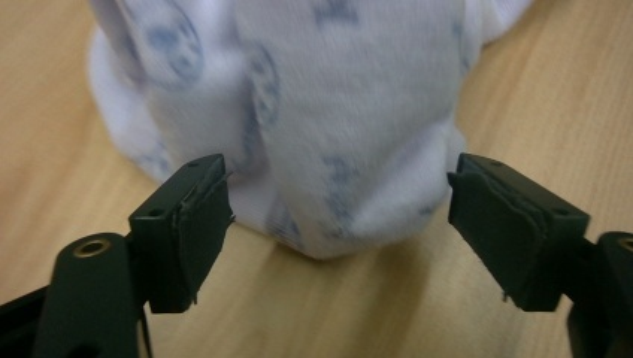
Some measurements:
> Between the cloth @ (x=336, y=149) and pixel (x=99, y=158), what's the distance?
12.2 centimeters
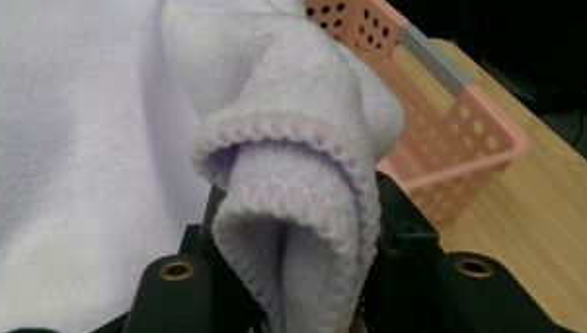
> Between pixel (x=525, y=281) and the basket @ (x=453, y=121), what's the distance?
12.1 centimeters
